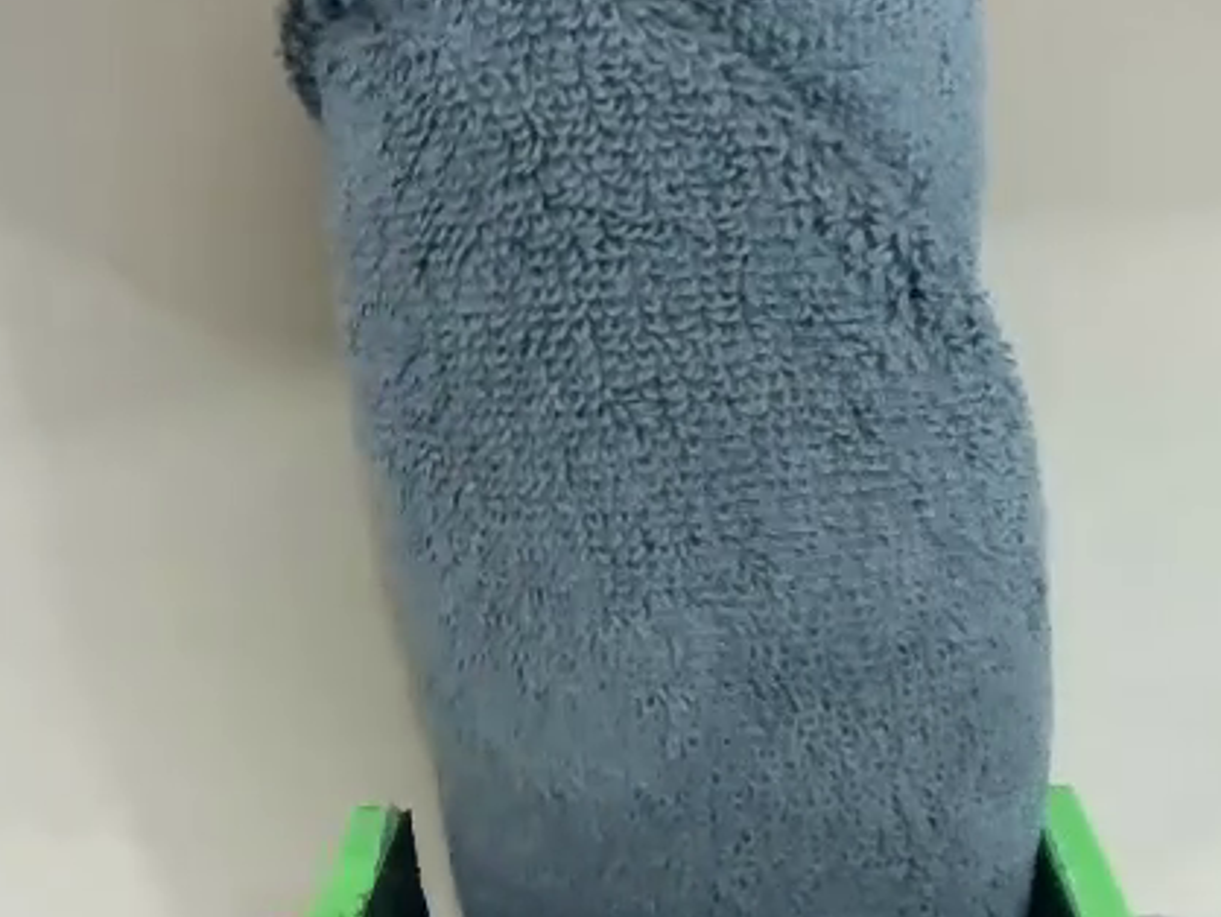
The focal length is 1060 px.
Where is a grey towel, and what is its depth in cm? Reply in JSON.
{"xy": [638, 68], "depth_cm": 9.1}
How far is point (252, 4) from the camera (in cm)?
13.2
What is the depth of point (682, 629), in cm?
10.2
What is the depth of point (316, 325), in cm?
14.9
